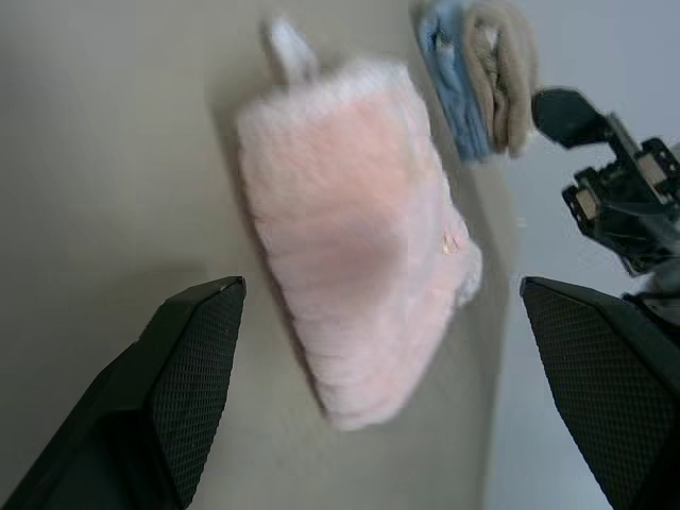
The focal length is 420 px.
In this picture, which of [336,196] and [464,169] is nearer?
[336,196]

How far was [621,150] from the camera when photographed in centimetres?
24.3

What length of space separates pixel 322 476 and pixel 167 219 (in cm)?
9.5

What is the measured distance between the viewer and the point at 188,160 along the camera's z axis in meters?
0.115

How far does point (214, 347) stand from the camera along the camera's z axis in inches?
3.25

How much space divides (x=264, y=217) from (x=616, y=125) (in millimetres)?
231

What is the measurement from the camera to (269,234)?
4.96 inches

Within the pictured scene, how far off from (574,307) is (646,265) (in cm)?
20.6

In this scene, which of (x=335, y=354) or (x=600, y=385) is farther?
(x=335, y=354)

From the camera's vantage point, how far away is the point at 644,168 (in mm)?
232

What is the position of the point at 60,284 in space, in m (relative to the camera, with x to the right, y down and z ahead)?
(-0.056, 0.006, 0.082)

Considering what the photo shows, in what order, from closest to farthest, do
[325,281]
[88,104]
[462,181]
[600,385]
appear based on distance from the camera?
[600,385] → [88,104] → [325,281] → [462,181]

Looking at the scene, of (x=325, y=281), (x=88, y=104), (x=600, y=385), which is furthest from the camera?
(x=325, y=281)

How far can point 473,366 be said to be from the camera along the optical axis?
0.301 metres

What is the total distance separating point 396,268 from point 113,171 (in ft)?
0.270

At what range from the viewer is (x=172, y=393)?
0.211 ft

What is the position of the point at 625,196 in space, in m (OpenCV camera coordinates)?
(0.164, -0.035, 0.242)

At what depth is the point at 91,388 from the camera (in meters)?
0.061

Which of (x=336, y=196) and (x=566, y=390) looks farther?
(x=336, y=196)

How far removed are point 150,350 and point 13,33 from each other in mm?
77

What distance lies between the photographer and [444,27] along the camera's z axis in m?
0.365

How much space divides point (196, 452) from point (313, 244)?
0.221 feet

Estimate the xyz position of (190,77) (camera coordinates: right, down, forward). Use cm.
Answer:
(-4.5, -5.3, 12.3)
